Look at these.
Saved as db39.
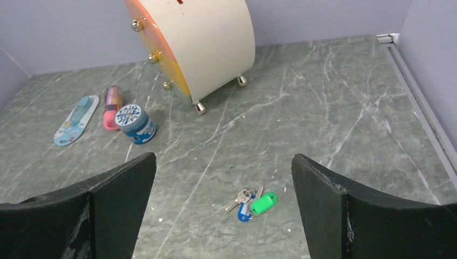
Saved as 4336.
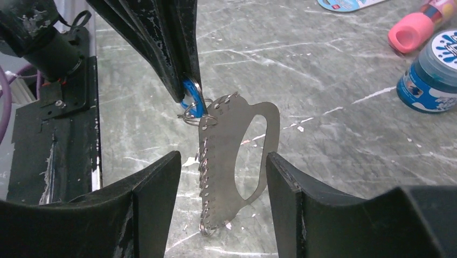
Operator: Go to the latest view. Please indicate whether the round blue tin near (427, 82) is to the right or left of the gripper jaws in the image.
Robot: right
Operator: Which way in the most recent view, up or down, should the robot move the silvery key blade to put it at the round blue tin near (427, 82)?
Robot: up
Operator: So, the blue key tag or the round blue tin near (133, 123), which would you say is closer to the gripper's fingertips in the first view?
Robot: the blue key tag
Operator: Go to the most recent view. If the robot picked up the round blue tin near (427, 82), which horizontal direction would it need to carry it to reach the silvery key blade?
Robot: left
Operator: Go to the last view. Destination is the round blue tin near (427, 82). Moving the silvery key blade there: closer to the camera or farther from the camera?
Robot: farther
